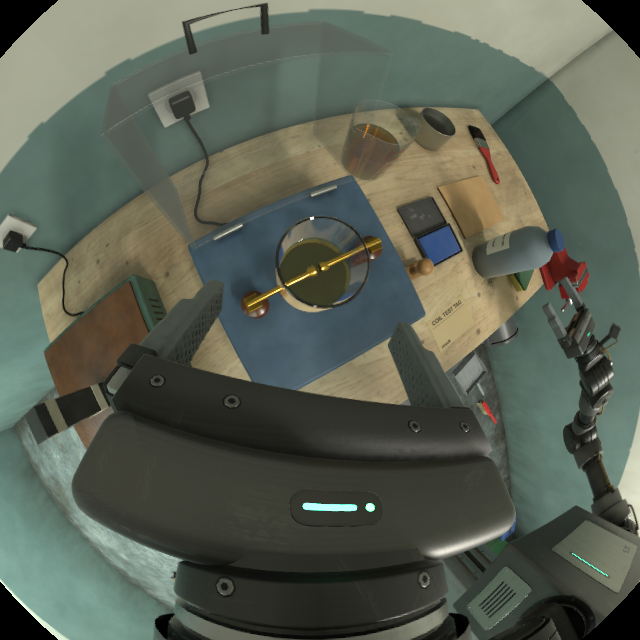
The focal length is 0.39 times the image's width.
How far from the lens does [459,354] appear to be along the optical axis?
19.48 inches

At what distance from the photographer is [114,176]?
29.5 centimetres

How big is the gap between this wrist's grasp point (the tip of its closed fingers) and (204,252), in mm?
218

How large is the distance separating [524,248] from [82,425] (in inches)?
35.20

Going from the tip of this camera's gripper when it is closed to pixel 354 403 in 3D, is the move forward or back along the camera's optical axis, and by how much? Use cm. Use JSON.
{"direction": "back", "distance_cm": 8.6}

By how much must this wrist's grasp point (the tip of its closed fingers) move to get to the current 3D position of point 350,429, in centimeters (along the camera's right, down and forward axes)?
(1.3, 3.0, -9.4)

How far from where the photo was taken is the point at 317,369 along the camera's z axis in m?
0.31

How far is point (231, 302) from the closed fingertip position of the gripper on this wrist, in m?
0.18

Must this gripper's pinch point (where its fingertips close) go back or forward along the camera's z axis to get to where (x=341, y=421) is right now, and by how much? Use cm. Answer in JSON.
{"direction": "back", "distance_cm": 9.3}

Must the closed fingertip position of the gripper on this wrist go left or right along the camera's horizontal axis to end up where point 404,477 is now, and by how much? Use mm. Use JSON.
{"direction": "right", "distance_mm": 25}

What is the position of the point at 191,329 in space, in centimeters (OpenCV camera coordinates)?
(-5.6, 0.4, 9.9)

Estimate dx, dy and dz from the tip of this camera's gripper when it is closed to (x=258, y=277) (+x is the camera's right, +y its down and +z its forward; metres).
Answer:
(-0.072, -0.051, 0.151)

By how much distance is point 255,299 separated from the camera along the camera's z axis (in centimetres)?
25.3

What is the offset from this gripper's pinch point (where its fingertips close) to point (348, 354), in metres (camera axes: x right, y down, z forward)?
(0.042, 0.048, 0.167)

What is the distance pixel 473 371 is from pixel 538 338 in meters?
0.57

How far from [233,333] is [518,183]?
0.94 m

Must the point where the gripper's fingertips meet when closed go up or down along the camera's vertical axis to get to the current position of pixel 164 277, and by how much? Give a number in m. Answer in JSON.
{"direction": "up", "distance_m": 0.077}

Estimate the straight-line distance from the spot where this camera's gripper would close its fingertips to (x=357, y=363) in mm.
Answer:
324

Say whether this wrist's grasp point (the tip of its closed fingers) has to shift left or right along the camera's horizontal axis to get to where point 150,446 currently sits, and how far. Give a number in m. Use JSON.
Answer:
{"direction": "left", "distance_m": 0.029}

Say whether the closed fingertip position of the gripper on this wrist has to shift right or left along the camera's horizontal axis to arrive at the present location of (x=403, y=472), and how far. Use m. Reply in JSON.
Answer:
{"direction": "right", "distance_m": 0.025}
